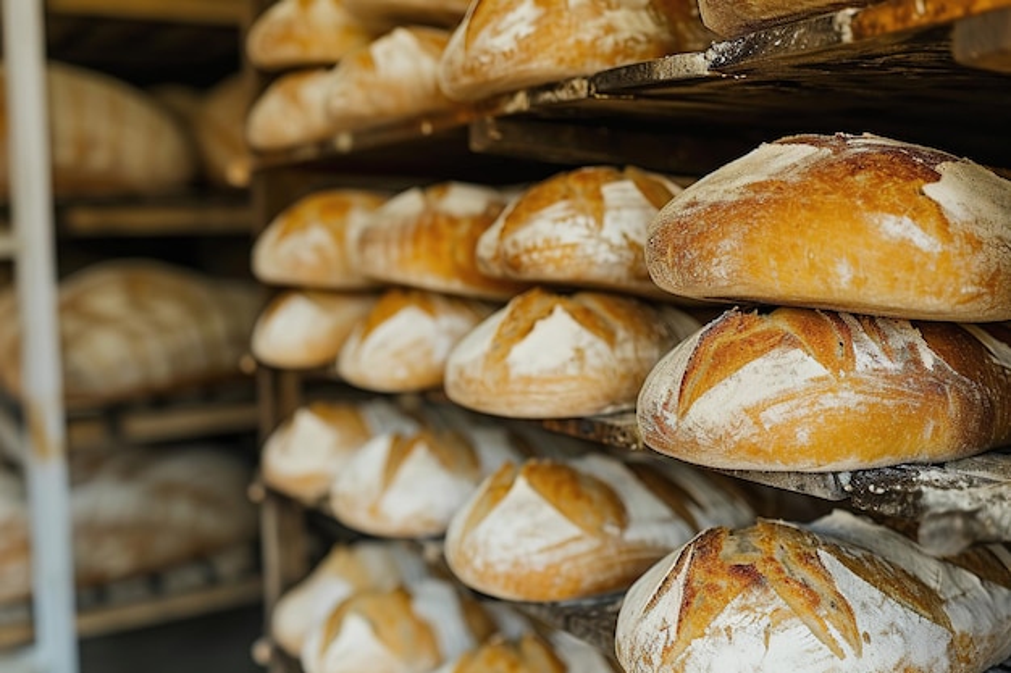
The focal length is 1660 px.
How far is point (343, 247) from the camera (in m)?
1.822
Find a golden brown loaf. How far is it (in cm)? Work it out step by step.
Location: (580, 525)
Edge pixels: (444, 551), (742, 499)
Span in pixels = sqrt((742 - 444)^2 + (551 - 499)^2) = 303 px
Actual span: about 26.0 cm
Distance = focal length * actual span / span in pixels = 1660 * 26.0 / 303 = 142.4 cm
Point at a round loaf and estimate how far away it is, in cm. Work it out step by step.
Location: (561, 354)
Edge pixels: (444, 383), (700, 325)
Span in pixels = sqrt((700 - 444)^2 + (383 - 325)^2) = 262 px
Actual span: about 22.0 cm
Distance = focal length * actual span / span in pixels = 1660 * 22.0 / 262 = 139.4 cm
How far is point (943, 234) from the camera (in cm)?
109.7
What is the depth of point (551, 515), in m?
1.416
